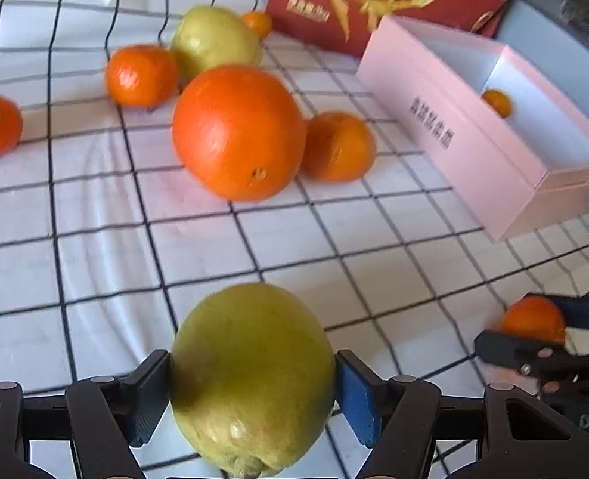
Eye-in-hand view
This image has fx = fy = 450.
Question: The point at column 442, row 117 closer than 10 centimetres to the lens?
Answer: No.

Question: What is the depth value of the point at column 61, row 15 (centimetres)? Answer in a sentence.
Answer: In this image, the depth of the point at column 61, row 15 is roughly 27.7 centimetres.

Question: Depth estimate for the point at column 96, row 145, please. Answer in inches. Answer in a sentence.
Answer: Looking through the camera, the point at column 96, row 145 is about 9.5 inches away.

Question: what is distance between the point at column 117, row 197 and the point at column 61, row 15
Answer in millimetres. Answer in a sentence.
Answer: A string stretched from the point at column 117, row 197 to the point at column 61, row 15 would measure 181 millimetres.

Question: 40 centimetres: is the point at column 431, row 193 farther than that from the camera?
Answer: No.

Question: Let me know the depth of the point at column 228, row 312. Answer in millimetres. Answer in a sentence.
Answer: Measured from the camera, the point at column 228, row 312 is 124 millimetres away.

